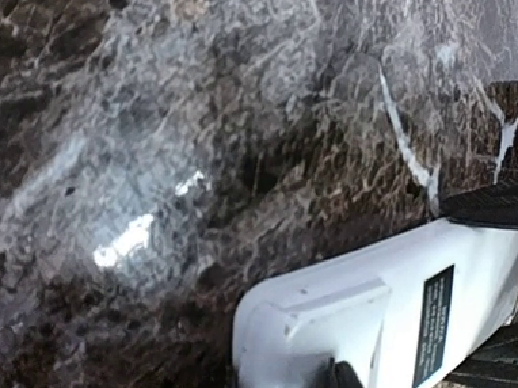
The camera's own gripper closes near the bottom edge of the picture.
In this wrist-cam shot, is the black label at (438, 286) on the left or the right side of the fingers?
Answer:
right
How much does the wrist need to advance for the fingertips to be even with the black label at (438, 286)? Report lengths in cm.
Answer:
around 3.1 cm
